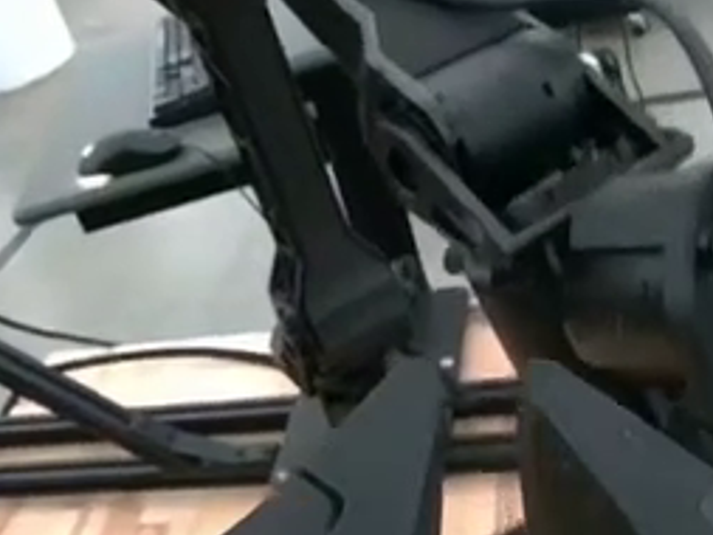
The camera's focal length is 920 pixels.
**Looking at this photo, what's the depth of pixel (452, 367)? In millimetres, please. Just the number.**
687

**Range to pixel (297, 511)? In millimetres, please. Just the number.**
70

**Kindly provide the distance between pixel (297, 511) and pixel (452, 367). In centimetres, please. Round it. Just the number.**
62

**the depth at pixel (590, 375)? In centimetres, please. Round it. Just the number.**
31

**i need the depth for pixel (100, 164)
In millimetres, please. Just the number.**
1037

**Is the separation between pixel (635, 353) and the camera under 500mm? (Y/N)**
Y

